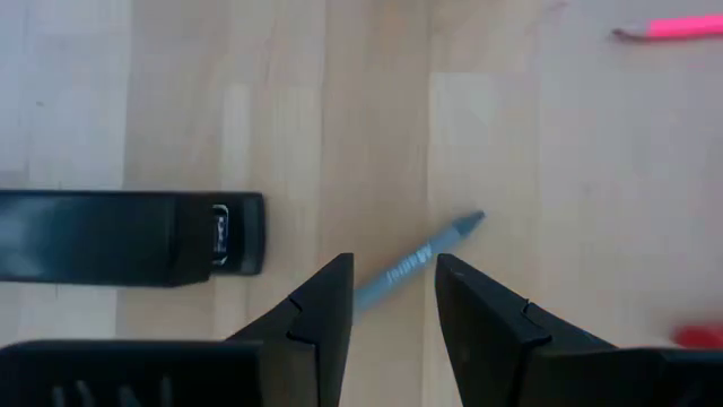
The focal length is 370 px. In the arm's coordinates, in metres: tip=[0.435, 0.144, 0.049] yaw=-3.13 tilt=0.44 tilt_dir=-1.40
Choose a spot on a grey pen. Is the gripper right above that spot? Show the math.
Grey pen: at (417, 262)
Spot straight below the gripper: (397, 260)
Offset right in the image ≈ 0.009 m
Offset up in the image ≈ -0.001 m
Image right, in the arm's axes = (cos(yaw), sin(yaw)) = (cos(-3.13), sin(-3.13)) = (-1.000, -0.012)
Image up, in the arm's axes = (-sin(yaw), cos(yaw)) = (0.012, -1.000)
Move = offset right × image right + offset up × image up = 0.009 × (-1.000, -0.012) + (-0.001) × (0.012, -1.000) = (-0.009, 0.001) m
Target = tip + move = (0.435, 0.144) + (-0.009, 0.001) = (0.426, 0.145) m
Length of the move = √((-0.009)² + 0.001²) = 0.009 m
Lined up (within 0.02 m)? 0.009 < 0.02, so yes
